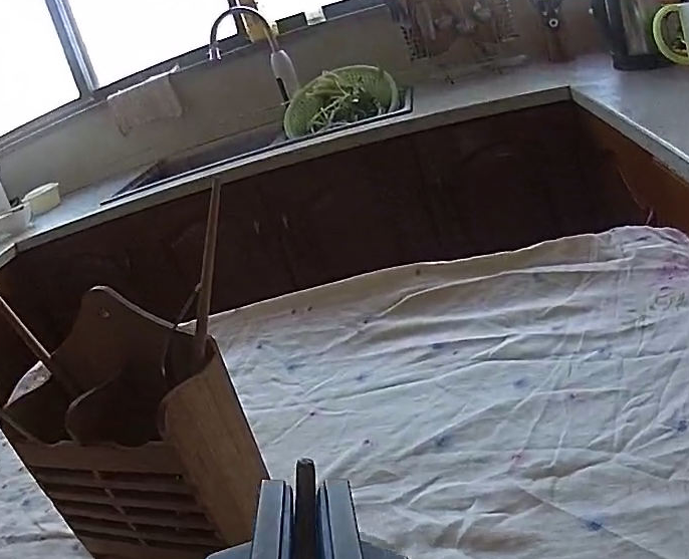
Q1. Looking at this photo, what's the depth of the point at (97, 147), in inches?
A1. Approx. 76.4 in.

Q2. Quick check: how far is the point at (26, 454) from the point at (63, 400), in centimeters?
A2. Approx. 5.0 cm.

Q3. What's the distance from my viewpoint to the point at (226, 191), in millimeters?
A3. Approx. 1387 mm.

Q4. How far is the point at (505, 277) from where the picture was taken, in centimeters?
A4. Approx. 59.7 cm.

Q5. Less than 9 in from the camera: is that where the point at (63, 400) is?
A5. No.

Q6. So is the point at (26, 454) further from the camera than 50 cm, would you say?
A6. No.

